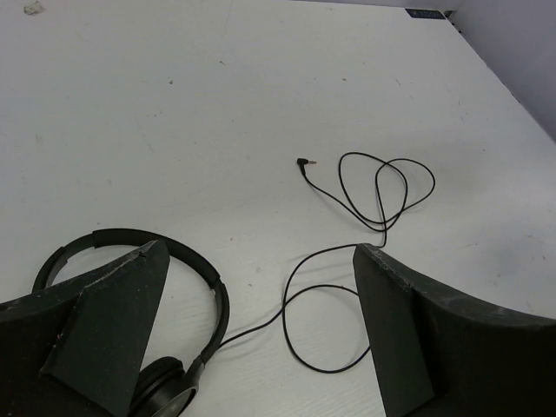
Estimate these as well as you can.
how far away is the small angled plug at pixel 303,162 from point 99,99 27.4 cm
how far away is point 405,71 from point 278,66 25.6 cm
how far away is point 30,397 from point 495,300 50.2 cm
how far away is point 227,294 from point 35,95 33.6 cm
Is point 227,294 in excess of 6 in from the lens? yes
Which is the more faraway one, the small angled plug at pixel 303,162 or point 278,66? point 278,66
